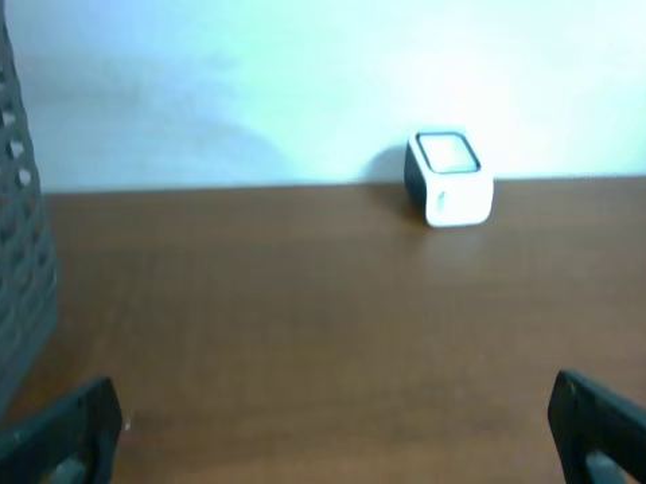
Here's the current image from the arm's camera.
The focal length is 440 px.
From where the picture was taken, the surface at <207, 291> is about 0.444 m away.
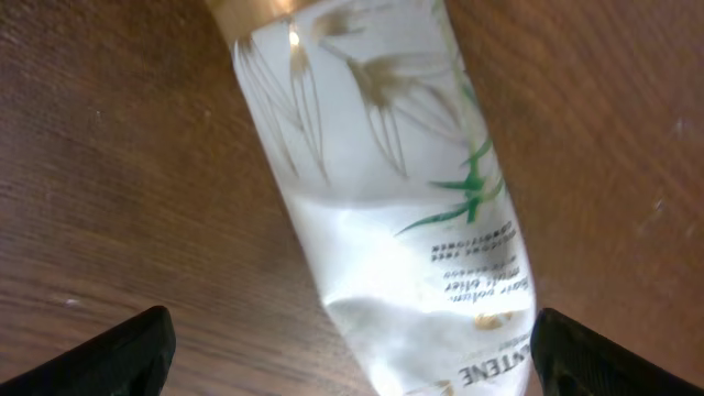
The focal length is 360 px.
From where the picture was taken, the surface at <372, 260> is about 0.124 m away.
